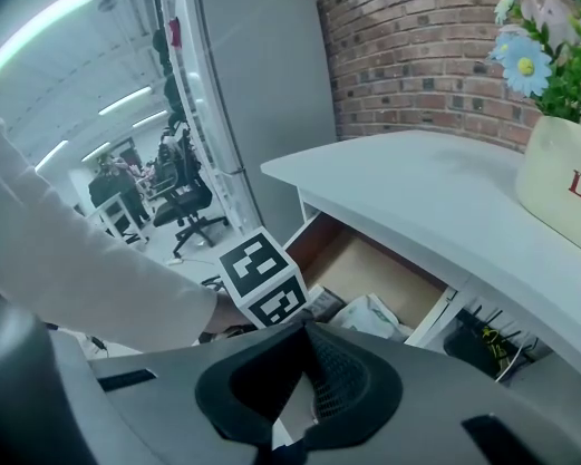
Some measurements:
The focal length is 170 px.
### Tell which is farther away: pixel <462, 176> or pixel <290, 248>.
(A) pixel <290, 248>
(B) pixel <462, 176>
A

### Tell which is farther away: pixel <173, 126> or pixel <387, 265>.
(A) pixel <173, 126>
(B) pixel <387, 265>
A

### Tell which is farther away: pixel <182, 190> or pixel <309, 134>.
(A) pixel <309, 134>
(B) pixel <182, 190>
B

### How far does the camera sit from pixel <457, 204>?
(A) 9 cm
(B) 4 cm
A

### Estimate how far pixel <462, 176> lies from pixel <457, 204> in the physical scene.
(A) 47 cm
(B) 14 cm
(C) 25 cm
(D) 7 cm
D

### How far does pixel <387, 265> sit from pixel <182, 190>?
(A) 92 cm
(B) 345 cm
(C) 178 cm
C

